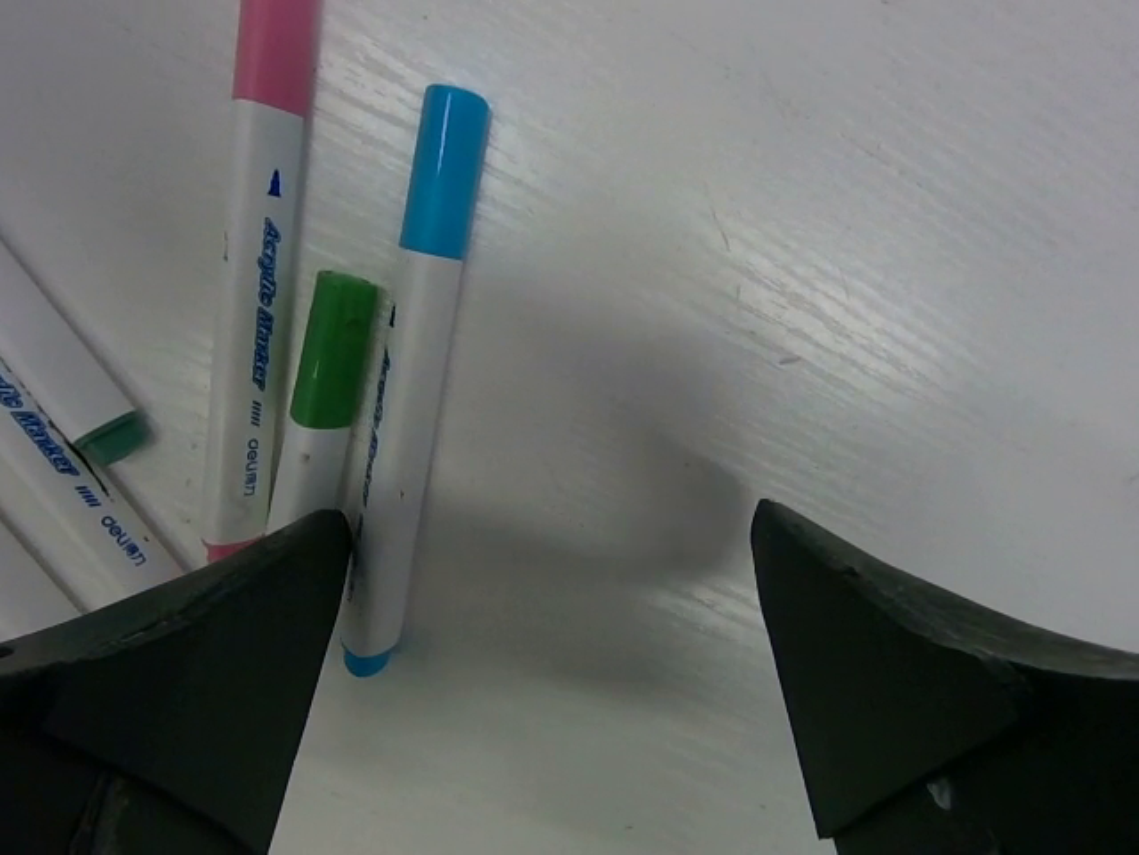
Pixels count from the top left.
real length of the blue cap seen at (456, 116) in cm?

3 cm

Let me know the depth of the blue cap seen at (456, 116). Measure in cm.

13 cm

